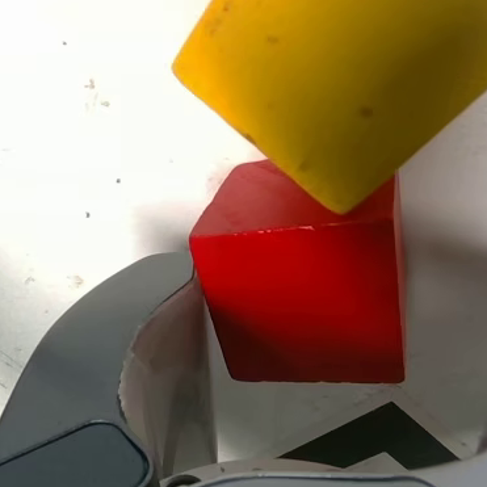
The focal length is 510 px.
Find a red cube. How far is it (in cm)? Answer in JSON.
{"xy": [303, 286], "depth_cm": 10.4}
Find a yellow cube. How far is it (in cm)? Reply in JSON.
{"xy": [356, 76], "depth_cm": 8.0}
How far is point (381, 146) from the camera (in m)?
0.084
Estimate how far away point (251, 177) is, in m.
0.122
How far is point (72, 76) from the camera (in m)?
0.134
